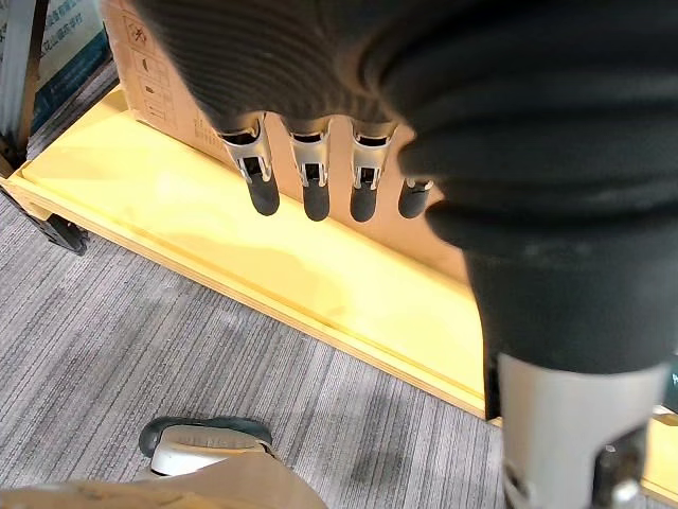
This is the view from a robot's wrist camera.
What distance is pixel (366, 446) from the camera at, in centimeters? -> It's roughly 55.4 centimeters from the lens.
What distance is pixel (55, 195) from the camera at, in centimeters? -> It's roughly 35.5 centimeters from the lens.
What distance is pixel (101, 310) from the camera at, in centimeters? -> It's roughly 50.1 centimeters from the lens.
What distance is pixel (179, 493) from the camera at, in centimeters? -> It's roughly 10.7 centimeters from the lens.
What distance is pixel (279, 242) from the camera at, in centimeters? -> It's roughly 41.4 centimeters from the lens.
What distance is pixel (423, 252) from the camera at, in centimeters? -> It's roughly 46.9 centimeters from the lens.
